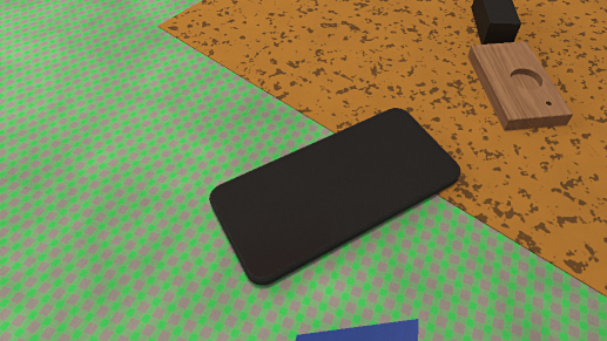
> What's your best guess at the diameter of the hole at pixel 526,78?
2.4cm
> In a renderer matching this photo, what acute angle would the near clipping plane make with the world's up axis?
53 degrees
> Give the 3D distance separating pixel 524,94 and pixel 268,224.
20.6cm
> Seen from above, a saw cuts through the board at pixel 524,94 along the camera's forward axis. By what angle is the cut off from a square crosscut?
85 degrees
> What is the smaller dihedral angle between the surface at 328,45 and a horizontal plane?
0 degrees
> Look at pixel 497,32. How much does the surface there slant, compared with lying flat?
90 degrees
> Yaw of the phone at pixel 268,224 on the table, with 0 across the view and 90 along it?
29 degrees
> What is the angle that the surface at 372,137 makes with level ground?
0 degrees
